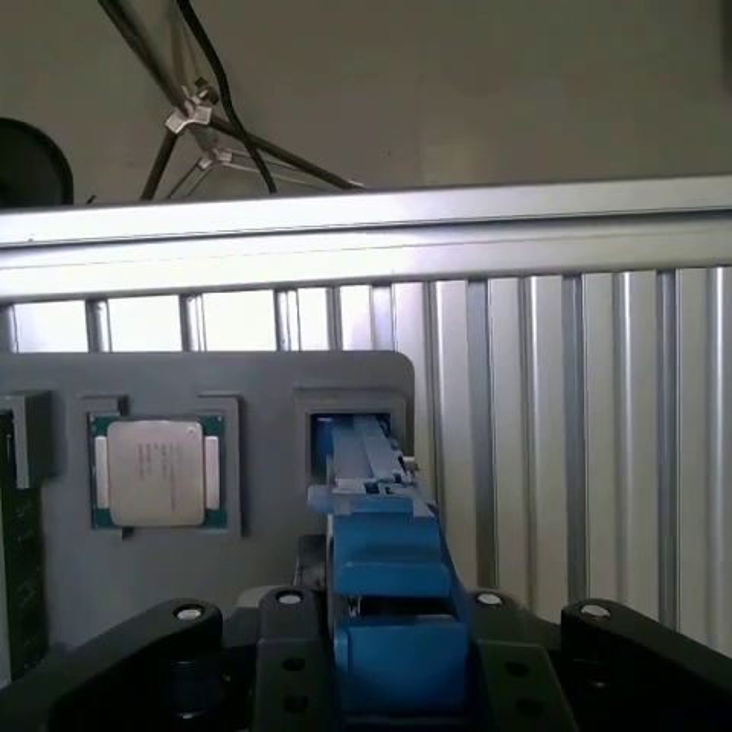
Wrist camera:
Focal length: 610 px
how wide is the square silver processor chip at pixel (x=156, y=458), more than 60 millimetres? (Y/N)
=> N
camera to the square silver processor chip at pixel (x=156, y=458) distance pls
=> 23.5 centimetres
